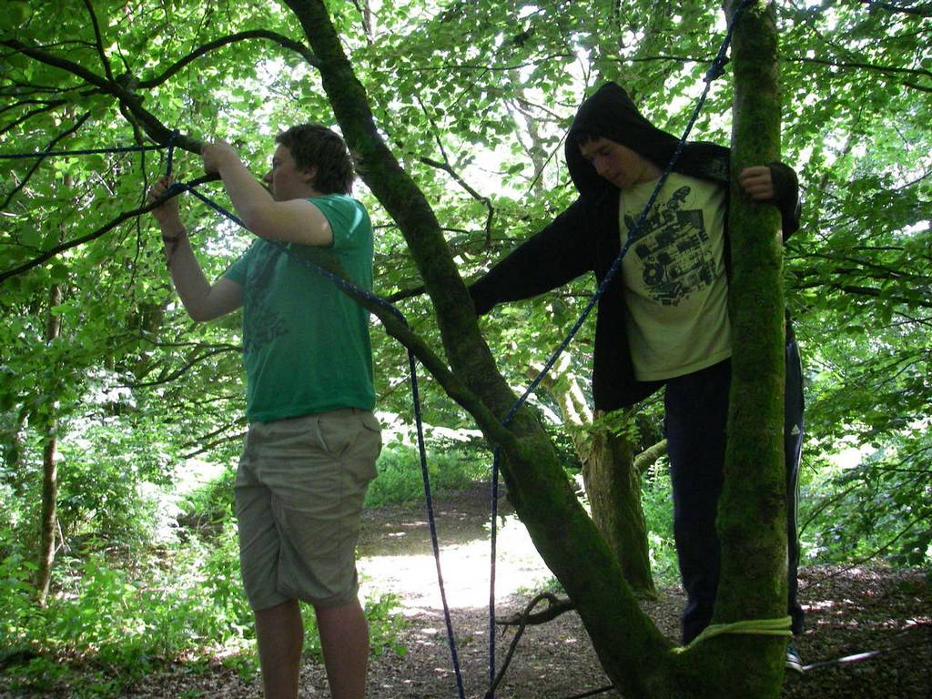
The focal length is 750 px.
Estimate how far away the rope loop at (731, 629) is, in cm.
151.4
